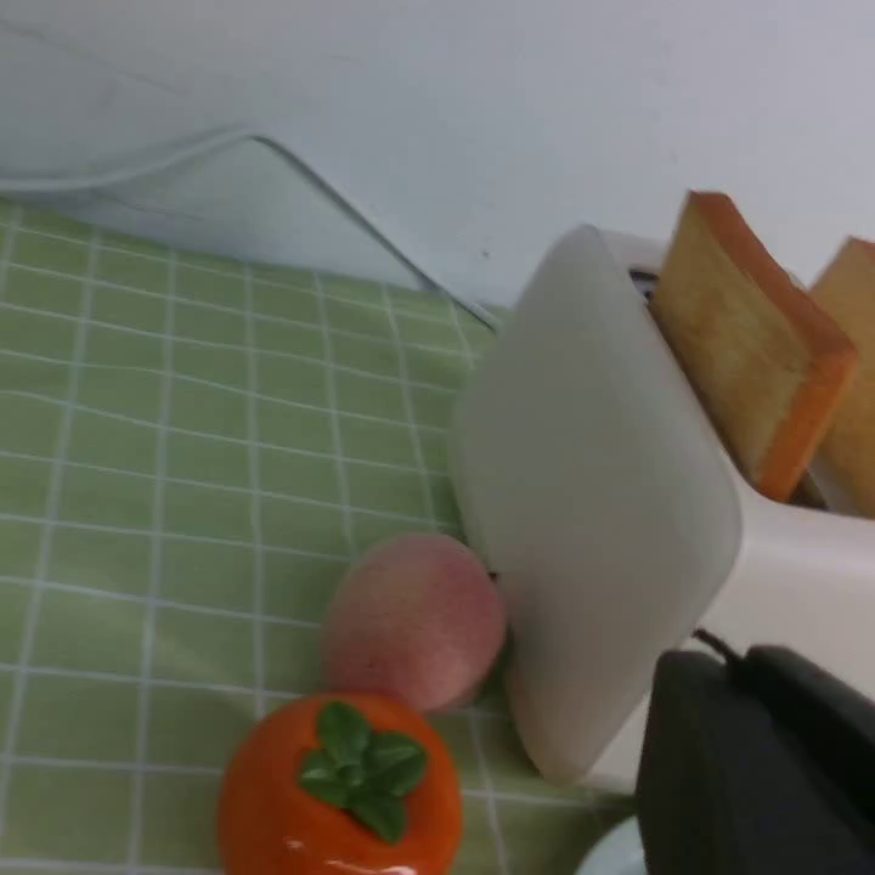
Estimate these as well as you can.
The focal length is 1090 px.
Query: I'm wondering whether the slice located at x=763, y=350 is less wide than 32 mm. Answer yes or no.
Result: no
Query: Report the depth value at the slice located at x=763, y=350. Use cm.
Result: 39.5
